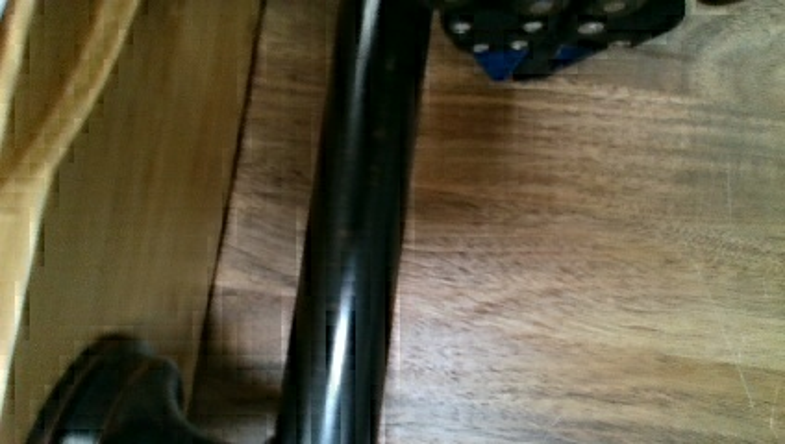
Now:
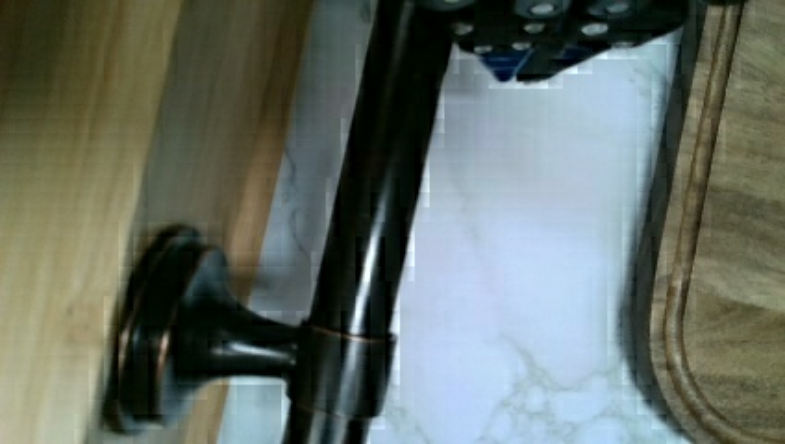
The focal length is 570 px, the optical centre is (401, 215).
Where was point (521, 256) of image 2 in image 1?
out of view
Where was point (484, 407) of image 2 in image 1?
out of view
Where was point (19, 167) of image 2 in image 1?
out of view
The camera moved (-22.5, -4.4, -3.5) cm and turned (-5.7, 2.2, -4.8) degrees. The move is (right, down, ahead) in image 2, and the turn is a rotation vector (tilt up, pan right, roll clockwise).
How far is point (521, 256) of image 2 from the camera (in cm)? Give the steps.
Match in image 1: out of view, so can't triangulate
Depth ≈ 24.4 cm
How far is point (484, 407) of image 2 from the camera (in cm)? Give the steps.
Match in image 1: out of view, so can't triangulate
Depth ≈ 24.0 cm
